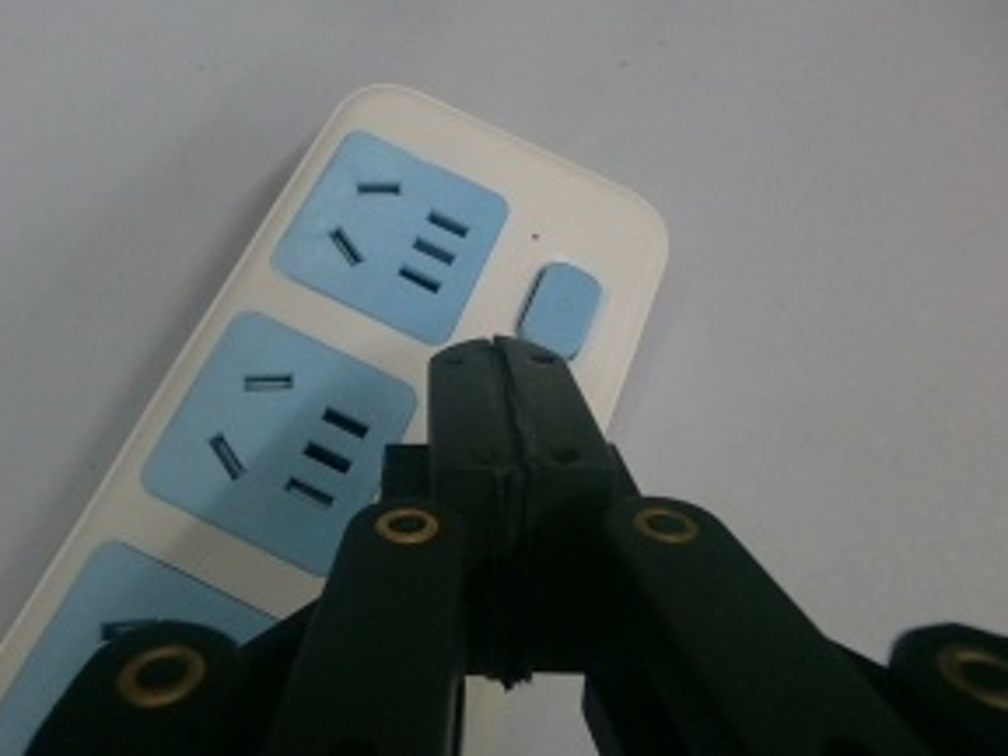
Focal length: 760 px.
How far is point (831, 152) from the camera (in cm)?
19.5
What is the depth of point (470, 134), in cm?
14.8
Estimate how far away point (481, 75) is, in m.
0.189
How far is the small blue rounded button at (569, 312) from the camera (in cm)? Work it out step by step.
True size ≈ 1.2 cm
Edge pixels: (533, 294), (592, 324)
Apparent size = √((592 − 533)² + (324 − 294)²) = 66 px
Depth = focal length × true size ÷ apparent size = 760 × 1.2 ÷ 66 = 13.8 cm
